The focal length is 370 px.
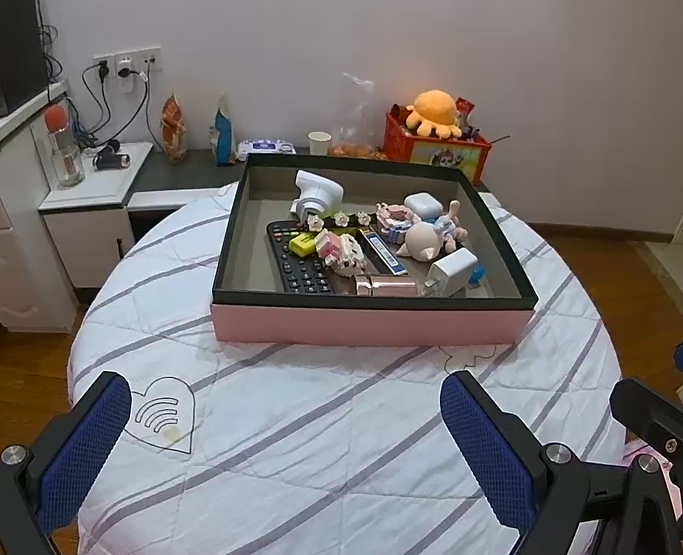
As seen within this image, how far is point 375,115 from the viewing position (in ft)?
4.077

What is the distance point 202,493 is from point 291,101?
121.4 centimetres

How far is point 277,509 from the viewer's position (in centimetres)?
21.1

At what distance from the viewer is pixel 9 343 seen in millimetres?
940

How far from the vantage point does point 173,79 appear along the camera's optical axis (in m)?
1.024

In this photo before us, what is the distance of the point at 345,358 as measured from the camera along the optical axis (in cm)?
30.9

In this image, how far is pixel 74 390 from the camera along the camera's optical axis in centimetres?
24.5

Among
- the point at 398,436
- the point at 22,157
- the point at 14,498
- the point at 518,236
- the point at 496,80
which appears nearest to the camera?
the point at 14,498

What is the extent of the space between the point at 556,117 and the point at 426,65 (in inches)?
27.26

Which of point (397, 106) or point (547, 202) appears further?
point (547, 202)

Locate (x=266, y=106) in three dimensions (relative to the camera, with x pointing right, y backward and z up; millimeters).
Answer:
(-241, -1163, 582)

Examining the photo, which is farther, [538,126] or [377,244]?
[538,126]

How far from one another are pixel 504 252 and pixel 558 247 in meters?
1.748

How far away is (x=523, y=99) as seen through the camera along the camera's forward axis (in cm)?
127.9

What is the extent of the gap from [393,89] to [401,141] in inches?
9.32

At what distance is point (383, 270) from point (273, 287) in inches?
4.33

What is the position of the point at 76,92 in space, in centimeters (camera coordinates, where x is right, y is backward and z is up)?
(-89.3, -94.0, 65.2)

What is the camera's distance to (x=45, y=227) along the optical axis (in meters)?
0.884

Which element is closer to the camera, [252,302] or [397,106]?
[252,302]

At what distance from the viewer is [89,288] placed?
109.2 cm

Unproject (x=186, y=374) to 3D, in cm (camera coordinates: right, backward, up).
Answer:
(-12.1, -27.2, -7.9)

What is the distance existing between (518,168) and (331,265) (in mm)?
1495

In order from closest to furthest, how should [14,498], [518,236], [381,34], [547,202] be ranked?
[14,498], [518,236], [381,34], [547,202]
